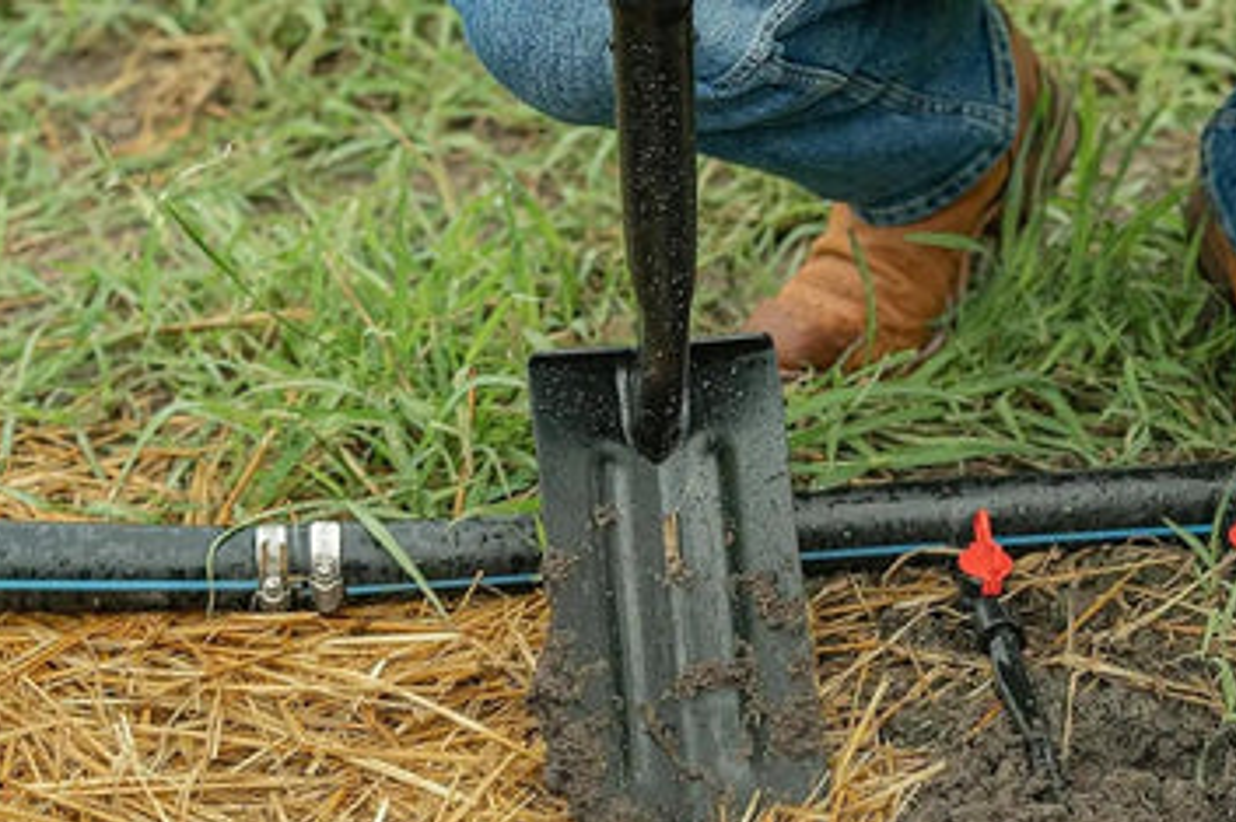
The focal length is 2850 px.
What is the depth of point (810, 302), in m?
1.408
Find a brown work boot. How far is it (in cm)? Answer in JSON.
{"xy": [905, 271], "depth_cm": 141.5}
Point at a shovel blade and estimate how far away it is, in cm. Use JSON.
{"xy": [670, 610], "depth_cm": 121.8}
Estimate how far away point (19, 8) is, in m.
1.683
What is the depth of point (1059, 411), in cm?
137.5
